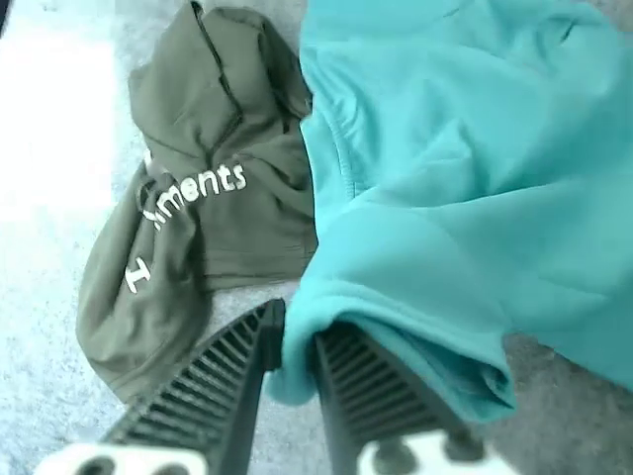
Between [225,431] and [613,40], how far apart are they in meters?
0.284

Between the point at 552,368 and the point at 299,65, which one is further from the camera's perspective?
the point at 299,65

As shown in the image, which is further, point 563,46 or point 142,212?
point 142,212

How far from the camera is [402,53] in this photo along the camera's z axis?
28.8cm

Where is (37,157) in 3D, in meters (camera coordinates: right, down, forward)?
(-0.231, -0.067, 0.372)

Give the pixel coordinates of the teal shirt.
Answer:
(465, 178)

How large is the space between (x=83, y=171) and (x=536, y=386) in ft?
1.179

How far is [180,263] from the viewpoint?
29.2 centimetres

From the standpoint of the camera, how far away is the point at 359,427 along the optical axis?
0.280 ft

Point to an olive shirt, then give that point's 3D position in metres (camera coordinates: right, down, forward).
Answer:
[213,189], at (-0.065, -0.031, 0.286)

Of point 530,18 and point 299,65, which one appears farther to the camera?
point 299,65

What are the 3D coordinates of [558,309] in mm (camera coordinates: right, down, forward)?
(112, 32, 205)

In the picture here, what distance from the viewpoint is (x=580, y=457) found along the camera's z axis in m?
0.256

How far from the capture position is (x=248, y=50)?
0.298 m

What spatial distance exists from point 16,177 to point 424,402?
403 mm

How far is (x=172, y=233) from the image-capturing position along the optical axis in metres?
0.293

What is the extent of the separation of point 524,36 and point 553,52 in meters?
0.025

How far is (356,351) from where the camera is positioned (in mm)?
108

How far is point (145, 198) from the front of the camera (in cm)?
31.3
